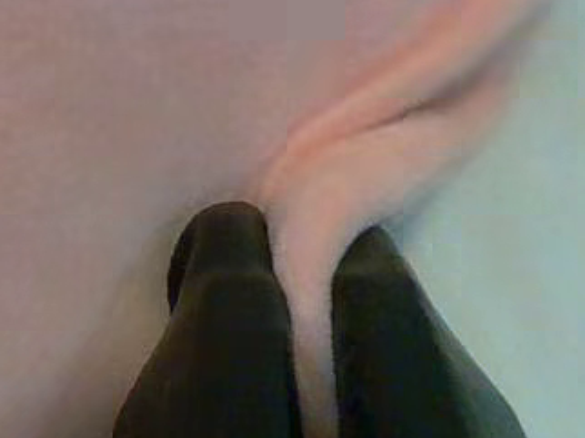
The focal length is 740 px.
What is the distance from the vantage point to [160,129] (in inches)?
3.41

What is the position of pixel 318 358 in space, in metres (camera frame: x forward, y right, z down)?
(0.070, 0.002, 0.013)

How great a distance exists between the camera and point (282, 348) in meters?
0.065

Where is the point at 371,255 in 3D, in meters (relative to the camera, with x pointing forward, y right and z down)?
(0.079, 0.008, 0.004)

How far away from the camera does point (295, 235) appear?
3.18 inches

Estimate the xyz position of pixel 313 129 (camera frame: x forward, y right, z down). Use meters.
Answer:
(0.095, 0.002, -0.011)

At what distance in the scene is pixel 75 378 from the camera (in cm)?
7.9

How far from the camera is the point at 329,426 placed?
67 mm

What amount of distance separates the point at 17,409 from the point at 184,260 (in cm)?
2.4

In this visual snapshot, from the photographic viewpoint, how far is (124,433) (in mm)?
63

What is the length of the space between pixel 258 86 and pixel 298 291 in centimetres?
3.0

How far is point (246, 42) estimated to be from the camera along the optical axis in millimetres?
89

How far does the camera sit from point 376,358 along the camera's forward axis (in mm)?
68

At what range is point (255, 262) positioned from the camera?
0.074 metres
